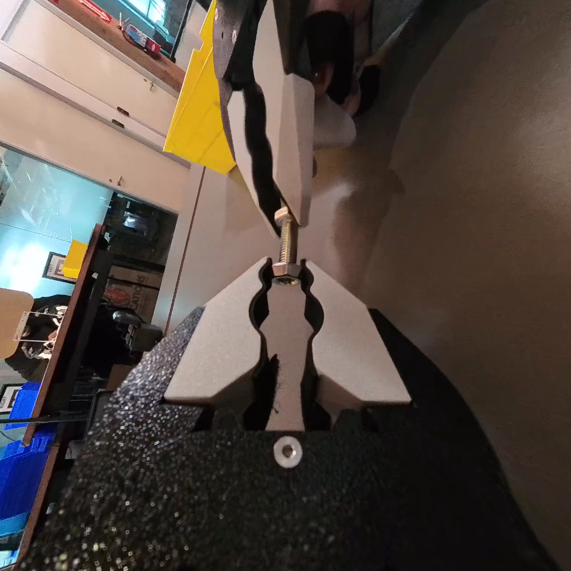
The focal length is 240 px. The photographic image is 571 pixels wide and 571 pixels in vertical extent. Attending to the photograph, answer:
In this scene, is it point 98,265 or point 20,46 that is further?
point 20,46

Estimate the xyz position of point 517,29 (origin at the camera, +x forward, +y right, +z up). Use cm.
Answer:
(12.4, 12.0, 13.2)

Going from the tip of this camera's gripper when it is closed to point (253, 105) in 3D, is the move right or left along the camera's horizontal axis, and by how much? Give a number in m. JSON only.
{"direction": "left", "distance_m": 0.020}

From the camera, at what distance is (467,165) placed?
12.6 cm

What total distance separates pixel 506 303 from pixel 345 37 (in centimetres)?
15.5

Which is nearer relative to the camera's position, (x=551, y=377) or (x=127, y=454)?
(x=127, y=454)

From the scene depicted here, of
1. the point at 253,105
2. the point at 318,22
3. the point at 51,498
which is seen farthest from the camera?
the point at 51,498

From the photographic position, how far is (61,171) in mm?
3183

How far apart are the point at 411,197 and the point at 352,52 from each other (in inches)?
3.46

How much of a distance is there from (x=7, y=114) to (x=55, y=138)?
445 mm

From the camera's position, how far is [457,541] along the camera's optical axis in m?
0.039

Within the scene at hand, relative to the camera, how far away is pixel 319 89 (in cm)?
13.1

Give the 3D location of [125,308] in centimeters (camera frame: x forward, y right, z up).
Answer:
(193.2, -129.1, -18.3)

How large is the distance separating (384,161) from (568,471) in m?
0.176

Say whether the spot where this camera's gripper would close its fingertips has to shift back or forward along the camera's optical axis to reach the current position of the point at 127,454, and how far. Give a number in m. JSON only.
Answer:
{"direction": "back", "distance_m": 0.100}

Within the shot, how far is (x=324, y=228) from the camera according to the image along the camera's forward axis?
20.0cm

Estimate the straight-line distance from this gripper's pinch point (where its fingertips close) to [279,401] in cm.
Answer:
11.3

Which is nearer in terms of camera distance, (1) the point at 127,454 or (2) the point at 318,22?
(1) the point at 127,454

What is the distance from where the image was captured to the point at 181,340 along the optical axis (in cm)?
8.0

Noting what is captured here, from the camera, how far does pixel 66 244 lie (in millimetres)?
3095

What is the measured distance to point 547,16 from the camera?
0.377ft

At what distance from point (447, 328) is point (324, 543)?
0.106 metres

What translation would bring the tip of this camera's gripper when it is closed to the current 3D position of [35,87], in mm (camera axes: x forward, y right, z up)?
(2935, -3217, 2535)

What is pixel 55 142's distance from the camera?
10.297ft

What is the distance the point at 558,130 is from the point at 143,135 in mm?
4936

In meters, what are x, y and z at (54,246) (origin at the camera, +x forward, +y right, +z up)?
(3.027, -2.915, 0.487)

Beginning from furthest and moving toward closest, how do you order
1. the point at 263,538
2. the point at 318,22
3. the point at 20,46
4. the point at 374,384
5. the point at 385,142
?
the point at 20,46 → the point at 385,142 → the point at 318,22 → the point at 374,384 → the point at 263,538
